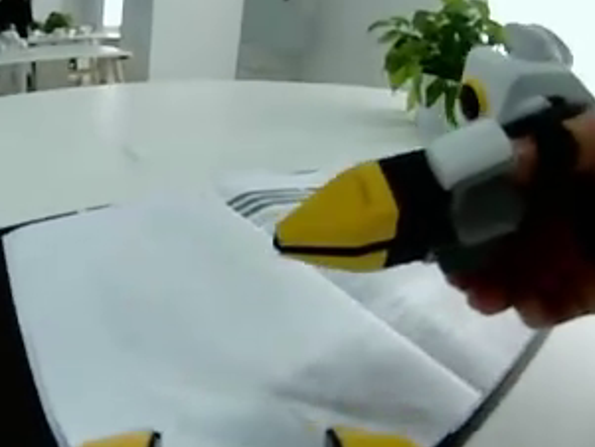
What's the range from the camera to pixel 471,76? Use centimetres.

roughly 20.5 cm

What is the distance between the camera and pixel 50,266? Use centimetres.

roughly 24.8 cm

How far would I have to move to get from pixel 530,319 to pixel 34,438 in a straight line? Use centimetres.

roughly 22.9 cm

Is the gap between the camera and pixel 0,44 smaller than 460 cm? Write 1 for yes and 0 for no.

1

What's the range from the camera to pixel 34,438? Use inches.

roughly 5.3 in

